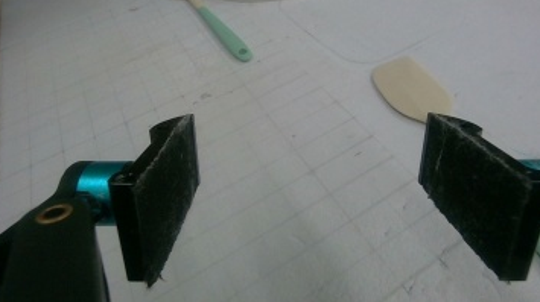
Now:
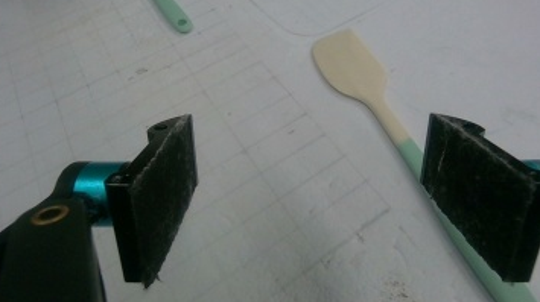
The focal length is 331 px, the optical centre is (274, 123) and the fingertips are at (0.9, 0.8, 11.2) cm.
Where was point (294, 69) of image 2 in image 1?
[355, 93]
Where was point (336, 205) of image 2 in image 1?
[413, 228]
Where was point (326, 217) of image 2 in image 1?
[403, 240]
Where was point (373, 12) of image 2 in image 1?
[430, 40]
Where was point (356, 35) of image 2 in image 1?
[415, 62]
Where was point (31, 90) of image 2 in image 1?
[103, 113]
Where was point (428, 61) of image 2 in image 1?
[493, 86]
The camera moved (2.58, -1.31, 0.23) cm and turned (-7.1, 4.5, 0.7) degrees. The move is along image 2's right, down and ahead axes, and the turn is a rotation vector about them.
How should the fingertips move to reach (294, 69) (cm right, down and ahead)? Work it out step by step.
Same point in image 1: (355, 93)
Lens distortion: small
Corrected for the turn = (355, 93) rotated by (7.1, -4.5, -0.7) degrees = (329, 51)
Disparity in x = 329 − 294 = 35 px
Pixels from centre = 329 − 274 = 55 px
Depth = (focal length × move right − pixels from centre × move ahead) / disparity = (331 × 2.58 − 55 × 0.23) / 35 = (853.98 − 12.65) / 35 = 841.33 / 35 = 24.0 cm
Right of the camera = (x − centre x) × depth / focal length = (294 − 274) × 24.0 / 331 = 1.5 cm
Down from the camera = (y − centre y) × depth / focal length = (69 − 123) × 24.0 / 331 = -3.9 cm
Offset = (right, down, depth) − fingertips = (1.5, -3.9, 24.0) − (0.9, 0.8, 11.2) = (0.6, -4.7, 12.8) cm
Between the fingers? no
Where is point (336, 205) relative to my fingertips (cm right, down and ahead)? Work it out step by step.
Same point in image 1: (413, 228)
Lens distortion: small
Corrected for the turn = (413, 228) rotated by (7.1, -4.5, -0.7) degrees = (381, 181)
Disparity in x = 381 − 336 = 45 px
Pixels from centre = 381 − 274 = 107 px
Depth = (focal length × move right − pixels from centre × move ahead) / disparity = (331 × 2.58 − 107 × 0.23) / 45 = (853.98 − 24.61) / 45 = 829.37 / 45 = 18.4 cm
Right of the camera = (x − centre x) × depth / focal length = (336 − 274) × 18.4 / 331 = 3.4 cm
Down from the camera = (y − centre y) × depth / focal length = (205 − 123) × 18.4 / 331 = 4.6 cm
Offset = (right, down, depth) − fingertips = (3.4, 4.6, 18.4) − (0.9, 0.8, 11.2) = (2.5, 3.8, 7.2) cm
Between the fingers? no
